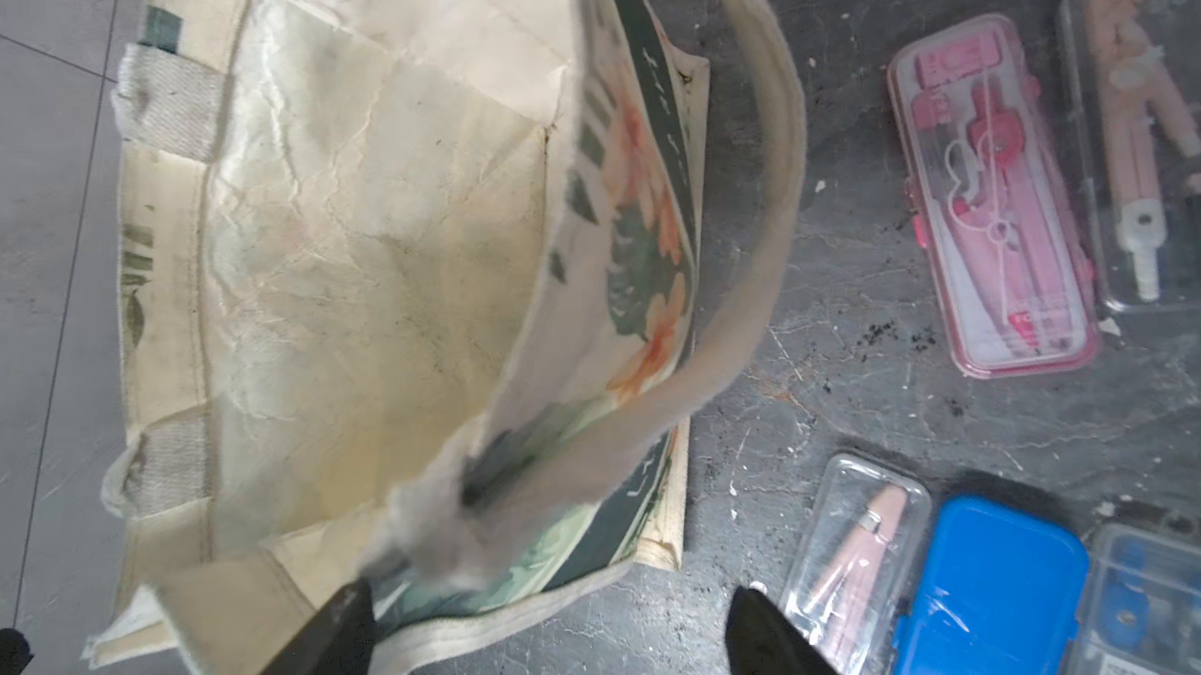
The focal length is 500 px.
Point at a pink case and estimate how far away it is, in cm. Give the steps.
Pixel: (994, 223)
Edges: (939, 34), (1039, 372)
Span in pixels = sqrt((1039 - 939)**2 + (372 - 34)**2) = 352 px
True span ~ 16.3 cm
Depth = focal length * true span / span in pixels = 500 * 16.3 / 352 = 23.2 cm
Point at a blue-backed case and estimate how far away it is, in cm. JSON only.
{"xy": [984, 634], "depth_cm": 22.6}
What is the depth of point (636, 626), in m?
0.320
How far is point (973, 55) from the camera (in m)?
0.250
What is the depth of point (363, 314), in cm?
27.4
